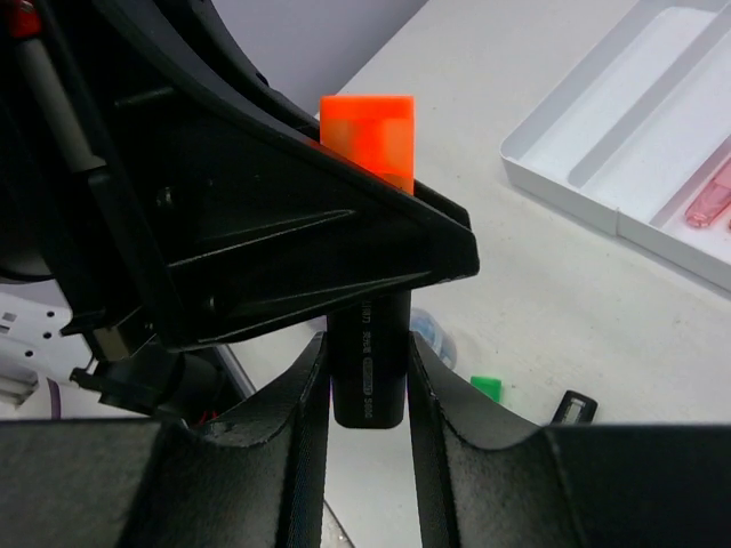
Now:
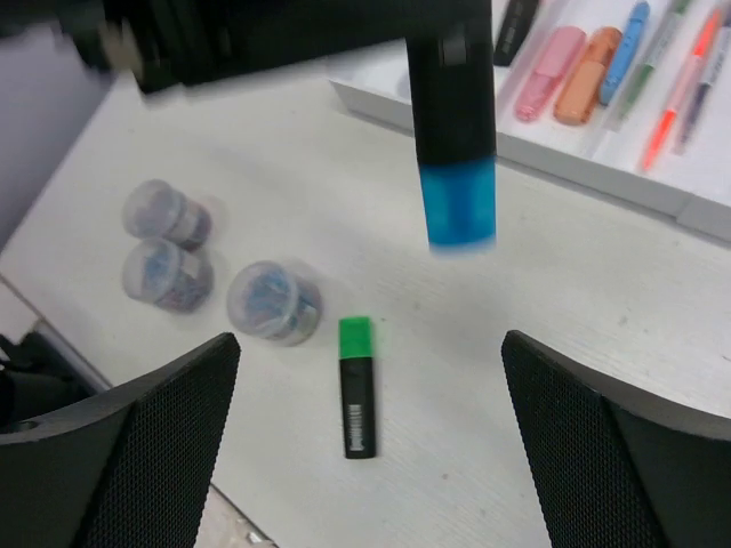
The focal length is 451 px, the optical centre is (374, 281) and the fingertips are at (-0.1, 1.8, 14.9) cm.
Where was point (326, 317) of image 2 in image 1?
[458, 370]
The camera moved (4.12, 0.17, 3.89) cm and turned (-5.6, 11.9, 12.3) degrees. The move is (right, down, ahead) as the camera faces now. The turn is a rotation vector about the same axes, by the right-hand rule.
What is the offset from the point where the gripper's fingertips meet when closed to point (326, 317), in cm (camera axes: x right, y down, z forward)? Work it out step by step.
Same point in image 1: (458, 370)
Lens distortion: small
Corrected for the turn = (458, 370) rotated by (5.6, -11.9, -12.3) degrees = (375, 314)
Disparity in x = 375 - 326 = 49 px
Pixels from centre = 375 - 374 = 1 px
Depth = (focal length * move right - pixels from centre * move ahead) / disparity = (451 * 4.12 - 1 * 3.89) / 49 = (1858.12 - 3.89) / 49 = 1854.23 / 49 = 37.8 cm
Right of the camera = (x - centre x) * depth / focal length = (326 - 374) * 37.8 / 451 = -4.0 cm
Down from the camera = (y - centre y) * depth / focal length = (317 - 281) * 37.8 / 451 = 3.0 cm
From the fingertips = (right, down, depth) - fingertips = (-4.0, 3.0, 37.8) - (-0.1, 1.8, 14.9) = (-3.9, 1.2, 22.9) cm
Between the fingers? no
